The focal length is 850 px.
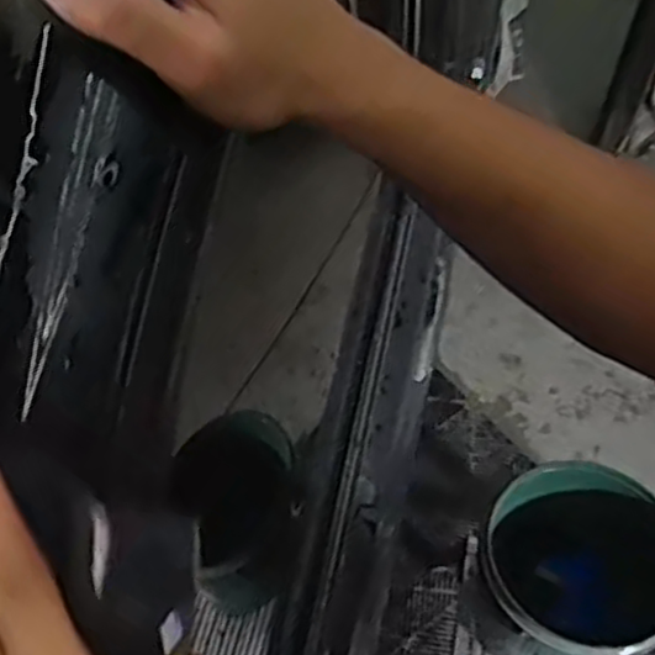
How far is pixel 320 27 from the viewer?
33.3cm

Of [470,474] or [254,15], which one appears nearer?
[254,15]

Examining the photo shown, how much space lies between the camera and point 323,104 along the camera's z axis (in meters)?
0.342

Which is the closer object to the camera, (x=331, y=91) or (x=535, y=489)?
(x=331, y=91)

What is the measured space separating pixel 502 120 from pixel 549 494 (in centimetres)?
110.1

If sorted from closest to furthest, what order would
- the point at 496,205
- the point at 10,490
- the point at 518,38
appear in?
1. the point at 10,490
2. the point at 496,205
3. the point at 518,38

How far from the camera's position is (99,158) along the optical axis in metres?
0.293

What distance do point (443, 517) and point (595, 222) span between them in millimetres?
1863

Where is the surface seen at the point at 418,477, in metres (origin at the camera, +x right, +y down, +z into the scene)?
(0.231, 0.382, 2.156)

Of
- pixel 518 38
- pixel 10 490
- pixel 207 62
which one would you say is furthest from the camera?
pixel 518 38

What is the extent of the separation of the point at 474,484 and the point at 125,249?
6.547 ft

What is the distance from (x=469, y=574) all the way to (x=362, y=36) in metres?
1.371

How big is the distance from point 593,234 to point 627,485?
1.052 m

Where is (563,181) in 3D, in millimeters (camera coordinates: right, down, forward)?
(107, -66, 394)

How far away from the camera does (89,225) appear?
0.284 meters

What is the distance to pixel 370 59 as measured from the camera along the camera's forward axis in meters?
0.351

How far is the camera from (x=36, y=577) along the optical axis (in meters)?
0.242

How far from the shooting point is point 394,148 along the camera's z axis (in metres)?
0.364

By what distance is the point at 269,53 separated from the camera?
315 millimetres

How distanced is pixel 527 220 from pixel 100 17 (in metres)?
0.203

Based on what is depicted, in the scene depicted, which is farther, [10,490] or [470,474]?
[470,474]

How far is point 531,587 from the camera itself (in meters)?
1.453

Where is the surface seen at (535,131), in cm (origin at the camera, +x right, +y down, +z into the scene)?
(9.3, -8.8, 39.0)
